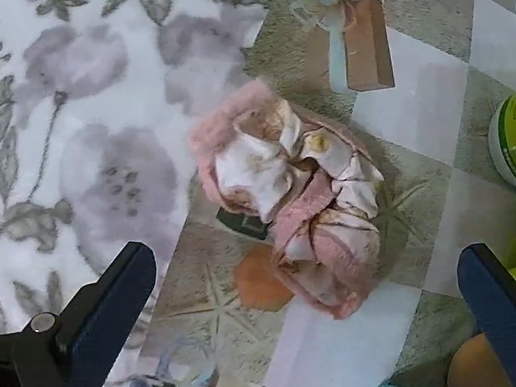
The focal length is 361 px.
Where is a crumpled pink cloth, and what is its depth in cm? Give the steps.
Pixel: (291, 196)
Edge pixels: (224, 102), (375, 281)
Size in the image = sqrt((375 - 224)^2 + (281 - 102)^2) = 234 px
Real size: about 9.3 cm
Depth = focal length * real size / size in the image = 361 * 9.3 / 234 = 14.3 cm
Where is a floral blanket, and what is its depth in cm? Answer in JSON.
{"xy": [60, 22], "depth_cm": 16.4}
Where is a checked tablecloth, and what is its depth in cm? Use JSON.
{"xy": [429, 69], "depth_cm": 19.4}
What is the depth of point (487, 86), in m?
0.199
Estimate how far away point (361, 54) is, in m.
0.187
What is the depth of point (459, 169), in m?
0.183
